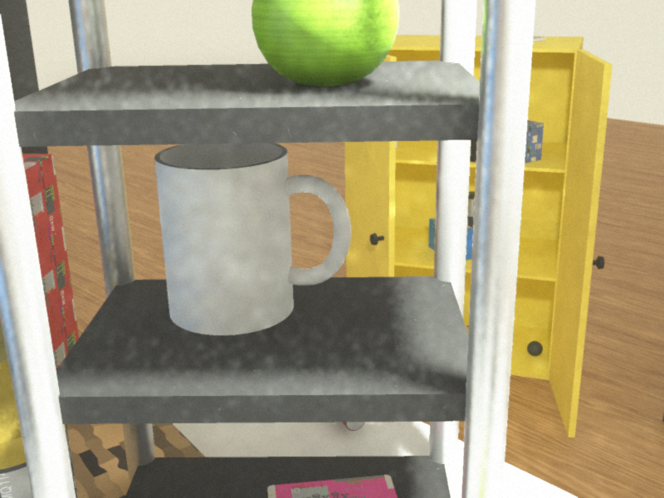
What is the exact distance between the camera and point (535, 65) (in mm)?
1985

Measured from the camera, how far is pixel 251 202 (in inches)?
16.98

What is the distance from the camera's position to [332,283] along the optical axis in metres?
0.52

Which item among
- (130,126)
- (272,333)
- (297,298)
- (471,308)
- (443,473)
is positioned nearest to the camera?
(130,126)

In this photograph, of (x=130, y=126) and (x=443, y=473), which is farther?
(x=443, y=473)

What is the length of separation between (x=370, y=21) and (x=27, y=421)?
250 mm

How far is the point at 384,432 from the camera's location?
63.6 centimetres

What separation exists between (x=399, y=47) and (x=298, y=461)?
138.3 cm

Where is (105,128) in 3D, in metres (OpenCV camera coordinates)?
(-0.098, -0.052, 0.345)

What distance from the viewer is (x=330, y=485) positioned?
0.55m

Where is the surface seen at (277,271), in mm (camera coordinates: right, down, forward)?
(-31, 13, 457)

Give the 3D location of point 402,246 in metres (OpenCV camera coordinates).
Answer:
(0.185, -0.005, 2.090)

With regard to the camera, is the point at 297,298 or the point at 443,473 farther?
the point at 443,473

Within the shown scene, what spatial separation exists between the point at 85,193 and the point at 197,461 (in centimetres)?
323.3

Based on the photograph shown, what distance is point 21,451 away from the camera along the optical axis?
1.433ft

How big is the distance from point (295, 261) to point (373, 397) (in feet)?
7.78

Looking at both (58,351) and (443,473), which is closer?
(443,473)

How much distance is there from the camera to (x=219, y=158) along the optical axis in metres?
0.49

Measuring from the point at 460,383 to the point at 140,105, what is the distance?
0.20 metres

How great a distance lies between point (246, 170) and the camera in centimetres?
42.4

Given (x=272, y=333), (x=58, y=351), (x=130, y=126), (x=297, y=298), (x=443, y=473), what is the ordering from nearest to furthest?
(x=130, y=126)
(x=272, y=333)
(x=297, y=298)
(x=443, y=473)
(x=58, y=351)

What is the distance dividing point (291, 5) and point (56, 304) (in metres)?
0.43

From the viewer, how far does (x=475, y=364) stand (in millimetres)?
374
